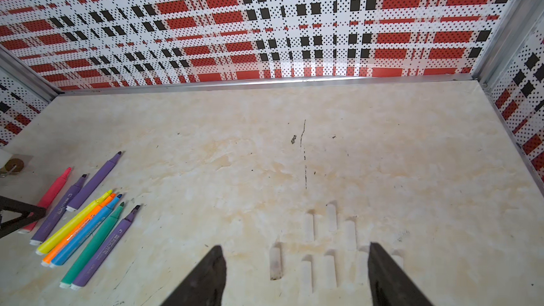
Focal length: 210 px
State the lateral offset of the purple pen at pixel 81,280 with respect to the gripper tips. I need it in millimeters. Leave out the unit. Positive means right.
-324
Based on the hand-eye camera, up or down to aim at the purple pen at pixel 81,280?
down
How far away along the pointing direction is the purple pen at pixel 81,280 from the gripper fingertips? I need it in millimeters. Leave out the unit.
132
